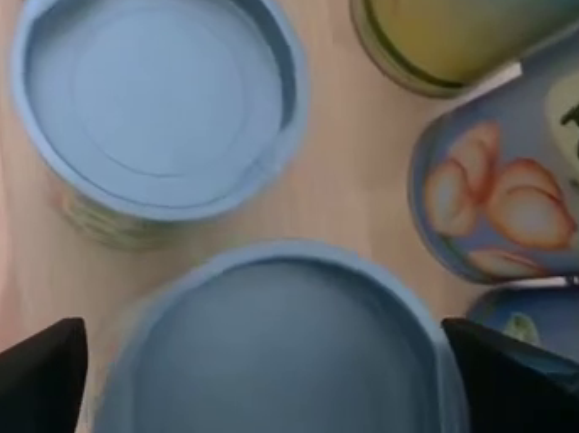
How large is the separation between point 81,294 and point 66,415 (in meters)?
0.07

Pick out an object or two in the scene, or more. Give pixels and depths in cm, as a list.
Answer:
- short blue-grey-topped can (272, 393): 9.9 cm

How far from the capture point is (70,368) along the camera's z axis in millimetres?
89

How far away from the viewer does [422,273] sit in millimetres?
201

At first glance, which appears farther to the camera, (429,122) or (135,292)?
(429,122)

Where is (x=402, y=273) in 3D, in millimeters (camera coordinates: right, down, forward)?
(39, 20, 198)

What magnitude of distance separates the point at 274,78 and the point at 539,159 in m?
0.07

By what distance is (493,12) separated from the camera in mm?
164

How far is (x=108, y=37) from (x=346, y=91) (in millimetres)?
104

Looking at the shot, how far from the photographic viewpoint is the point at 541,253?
166 mm

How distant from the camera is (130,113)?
0.11 meters

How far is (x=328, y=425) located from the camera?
102 mm

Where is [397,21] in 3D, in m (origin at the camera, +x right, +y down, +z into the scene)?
(0.035, -0.064, 0.189)

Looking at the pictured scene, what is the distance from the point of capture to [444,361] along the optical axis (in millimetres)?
101

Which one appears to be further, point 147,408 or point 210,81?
point 210,81

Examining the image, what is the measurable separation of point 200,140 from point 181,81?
14mm

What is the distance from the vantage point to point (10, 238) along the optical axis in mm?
151

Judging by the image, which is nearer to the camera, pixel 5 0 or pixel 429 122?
pixel 5 0
